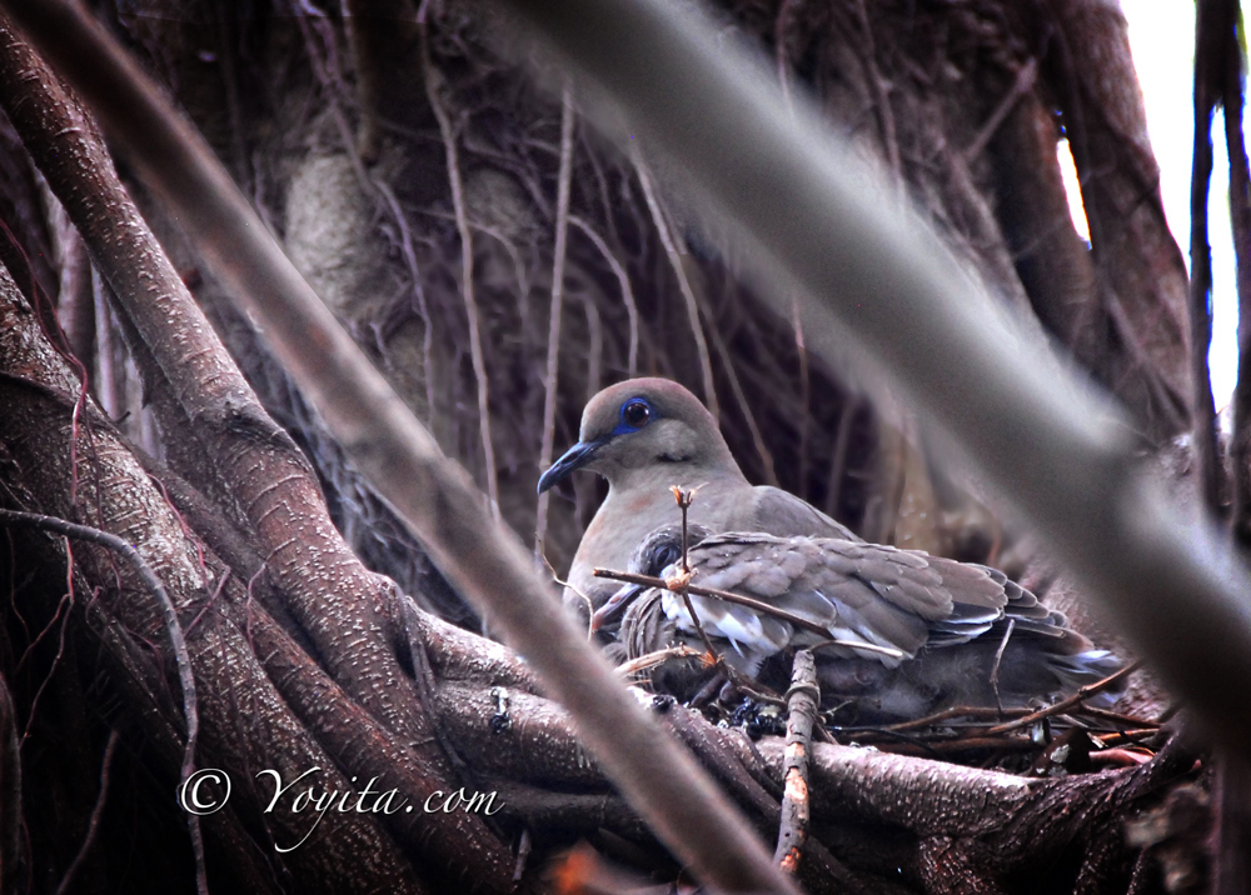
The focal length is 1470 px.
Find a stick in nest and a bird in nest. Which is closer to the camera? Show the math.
Stick in nest: at (798, 760), depth: about 56.5 cm
Bird in nest: at (795, 574), depth: about 65.2 cm
Comparison: 56.5 < 65.2
Answer: stick in nest
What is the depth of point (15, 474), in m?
0.602
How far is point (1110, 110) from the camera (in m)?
0.897
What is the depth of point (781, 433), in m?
0.871
